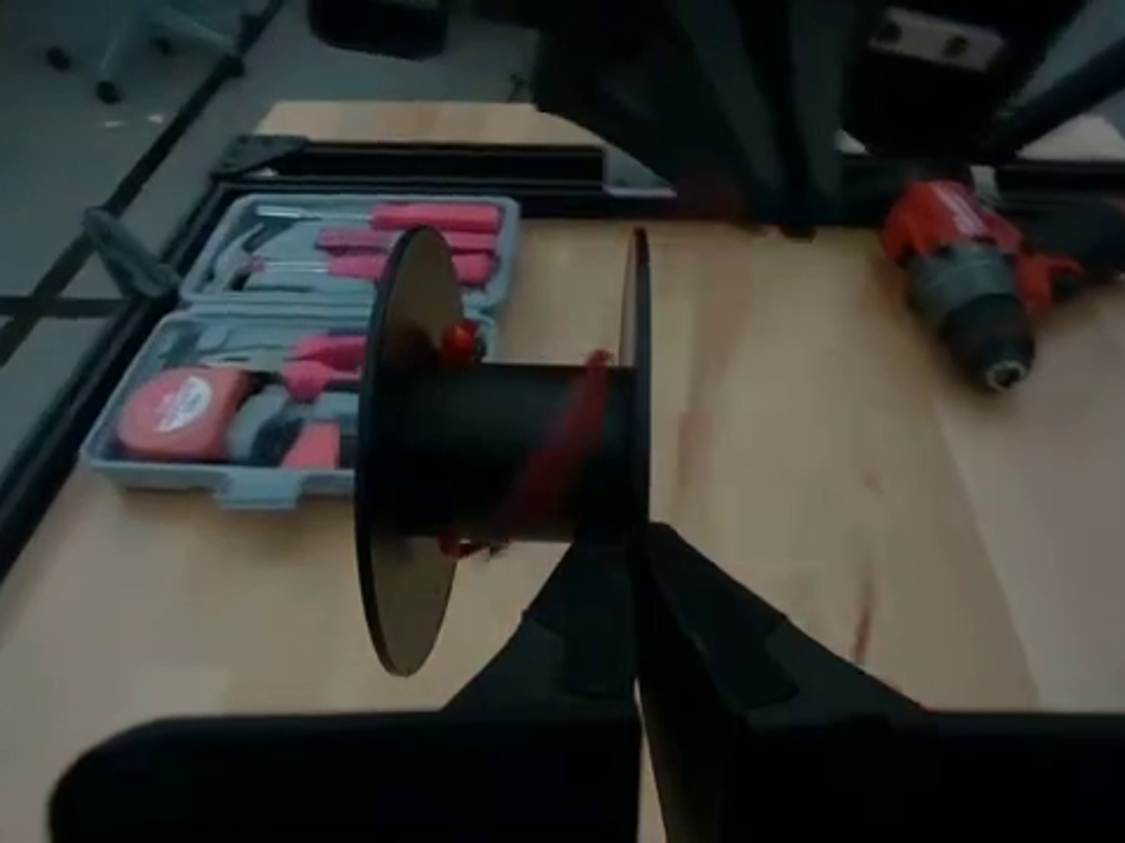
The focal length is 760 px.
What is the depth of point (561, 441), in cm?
11.5
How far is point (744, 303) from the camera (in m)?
0.50
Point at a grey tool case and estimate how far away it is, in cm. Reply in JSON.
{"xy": [244, 324], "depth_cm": 45.6}
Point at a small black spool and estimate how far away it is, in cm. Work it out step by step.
Pixel: (453, 425)
Edges: (357, 451), (648, 451)
Size in the image = 648 − 357 = 291 px
True size ≈ 4.1 cm
Depth = focal length × true size / size in the image = 760 × 4.1 / 291 = 10.7 cm
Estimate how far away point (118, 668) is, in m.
0.33
